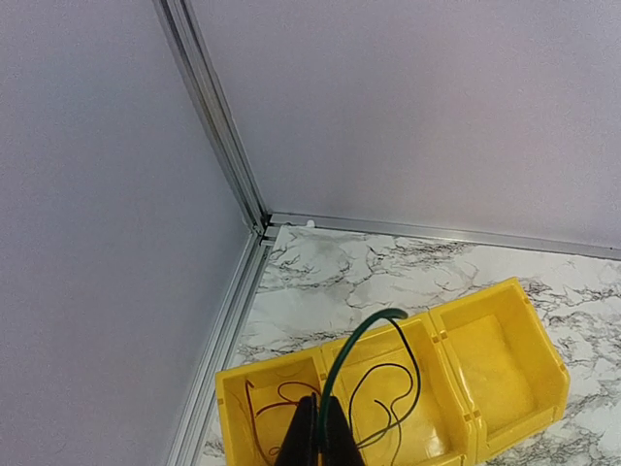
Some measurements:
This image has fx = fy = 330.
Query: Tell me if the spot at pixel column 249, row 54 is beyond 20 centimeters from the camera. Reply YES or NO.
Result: YES
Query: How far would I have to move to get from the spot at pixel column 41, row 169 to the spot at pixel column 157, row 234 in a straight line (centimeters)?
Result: 17.0
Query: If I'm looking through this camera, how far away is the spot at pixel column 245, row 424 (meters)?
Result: 0.334
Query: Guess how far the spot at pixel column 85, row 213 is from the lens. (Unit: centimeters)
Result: 25.5
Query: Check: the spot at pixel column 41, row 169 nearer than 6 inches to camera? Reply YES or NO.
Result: NO
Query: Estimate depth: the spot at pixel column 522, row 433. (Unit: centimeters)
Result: 26.4
